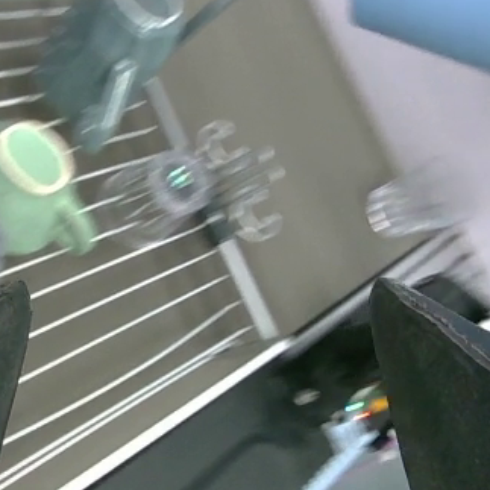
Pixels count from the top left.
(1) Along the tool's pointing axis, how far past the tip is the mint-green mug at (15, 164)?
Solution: 0.175 metres.
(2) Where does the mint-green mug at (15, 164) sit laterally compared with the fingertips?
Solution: Left 0.111 metres.
